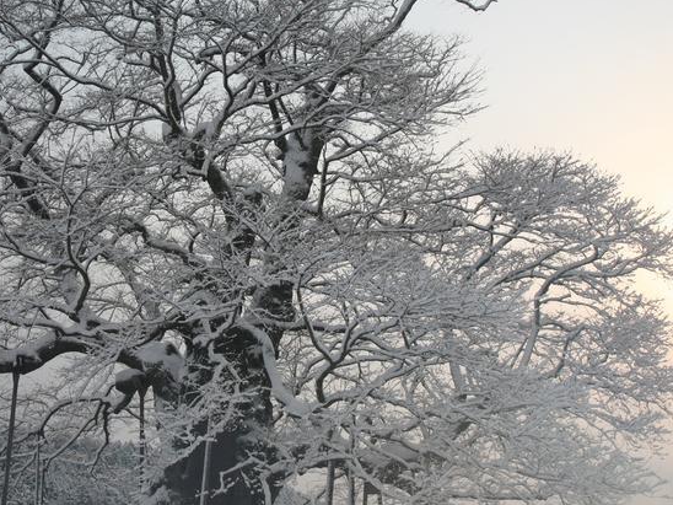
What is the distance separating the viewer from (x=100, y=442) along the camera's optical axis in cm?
2161

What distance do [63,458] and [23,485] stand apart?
260 inches

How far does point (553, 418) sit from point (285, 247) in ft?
14.9

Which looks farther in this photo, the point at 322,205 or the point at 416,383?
the point at 322,205

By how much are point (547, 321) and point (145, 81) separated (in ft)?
27.1

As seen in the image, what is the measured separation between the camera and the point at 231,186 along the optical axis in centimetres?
1538

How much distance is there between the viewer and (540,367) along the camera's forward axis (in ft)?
50.2

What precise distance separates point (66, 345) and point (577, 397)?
8.21 meters

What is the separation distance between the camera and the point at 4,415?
16970 mm

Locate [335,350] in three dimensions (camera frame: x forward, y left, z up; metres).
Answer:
(13.14, 0.02, -1.39)

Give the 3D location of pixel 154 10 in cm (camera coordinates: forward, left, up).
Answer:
(1400, 282, 375)

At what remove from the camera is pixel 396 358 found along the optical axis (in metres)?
12.9

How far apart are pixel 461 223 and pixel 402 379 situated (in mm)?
3869

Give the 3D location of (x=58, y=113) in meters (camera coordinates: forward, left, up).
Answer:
(14.60, 4.53, 2.26)

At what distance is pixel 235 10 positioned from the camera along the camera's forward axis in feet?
47.8

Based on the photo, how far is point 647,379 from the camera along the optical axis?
54.5 feet

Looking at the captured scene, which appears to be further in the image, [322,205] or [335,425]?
[322,205]

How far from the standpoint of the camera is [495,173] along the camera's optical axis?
55.5 ft

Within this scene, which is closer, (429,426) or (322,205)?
(429,426)

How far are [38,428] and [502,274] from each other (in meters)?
9.03

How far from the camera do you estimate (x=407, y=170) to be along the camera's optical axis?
52.5 feet
